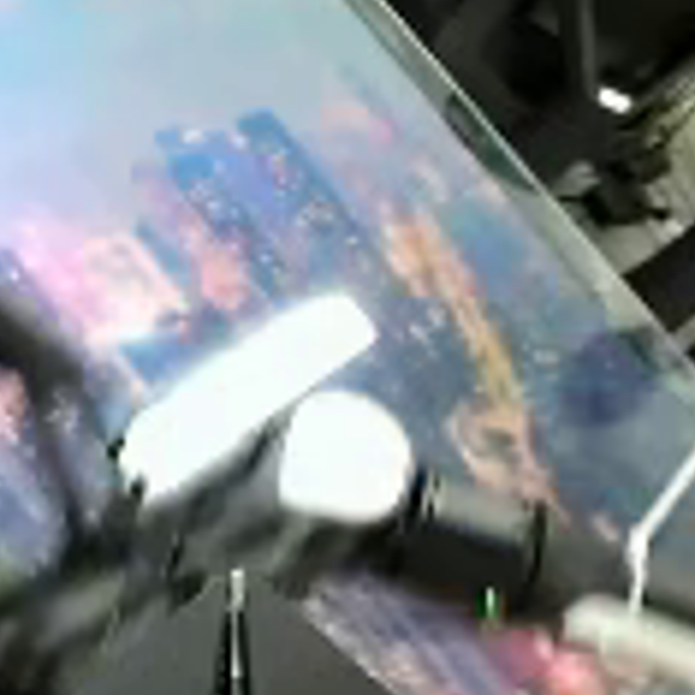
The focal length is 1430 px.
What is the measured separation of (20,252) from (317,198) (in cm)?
28.3

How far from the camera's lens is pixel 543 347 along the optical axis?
1.113m

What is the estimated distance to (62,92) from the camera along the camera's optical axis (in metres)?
0.918

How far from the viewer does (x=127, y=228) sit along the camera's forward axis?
883 mm

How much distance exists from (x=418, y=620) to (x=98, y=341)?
10.03 inches

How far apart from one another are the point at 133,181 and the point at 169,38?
0.536 ft

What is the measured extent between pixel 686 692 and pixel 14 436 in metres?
0.520

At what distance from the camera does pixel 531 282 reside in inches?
45.58

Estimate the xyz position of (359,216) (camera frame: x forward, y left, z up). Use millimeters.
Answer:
(1055, -8, 96)

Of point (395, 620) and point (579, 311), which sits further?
point (579, 311)

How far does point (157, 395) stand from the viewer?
81.5cm

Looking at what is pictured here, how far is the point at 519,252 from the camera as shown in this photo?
3.855ft

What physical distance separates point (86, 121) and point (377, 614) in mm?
363

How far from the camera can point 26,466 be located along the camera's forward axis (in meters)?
0.727

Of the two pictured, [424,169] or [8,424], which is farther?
[424,169]

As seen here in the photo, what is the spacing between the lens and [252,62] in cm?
107.9

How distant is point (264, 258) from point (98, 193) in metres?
0.128

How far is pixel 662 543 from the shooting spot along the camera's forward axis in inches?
42.17

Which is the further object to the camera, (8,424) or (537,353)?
(537,353)

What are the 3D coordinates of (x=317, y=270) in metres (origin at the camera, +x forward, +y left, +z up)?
(0.985, 0.021, 0.053)

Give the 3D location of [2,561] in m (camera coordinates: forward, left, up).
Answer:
(0.675, 0.166, -0.103)
